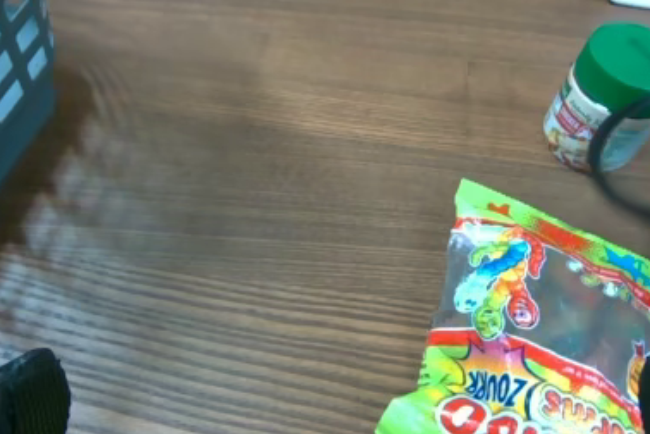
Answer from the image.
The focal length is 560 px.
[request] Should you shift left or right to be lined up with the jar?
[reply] right
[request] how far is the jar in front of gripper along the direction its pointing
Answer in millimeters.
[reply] 258 mm
